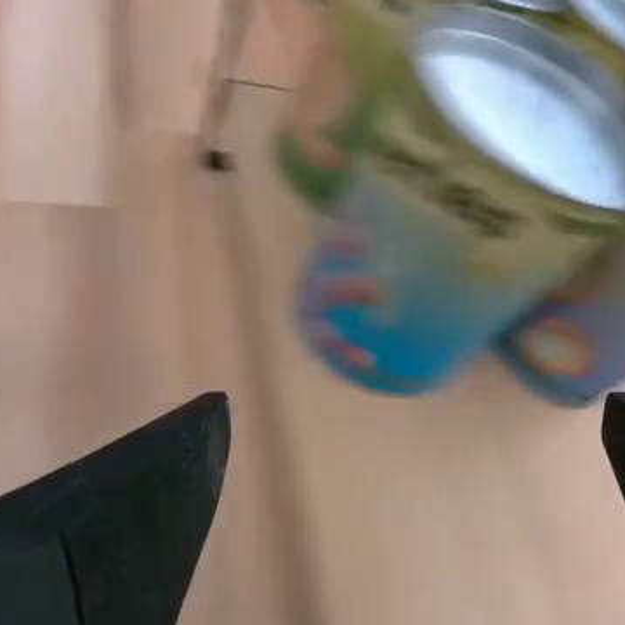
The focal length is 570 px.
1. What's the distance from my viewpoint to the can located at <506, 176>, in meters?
0.124 meters
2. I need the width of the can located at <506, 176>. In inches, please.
2.6 inches
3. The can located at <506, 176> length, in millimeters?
119 millimeters
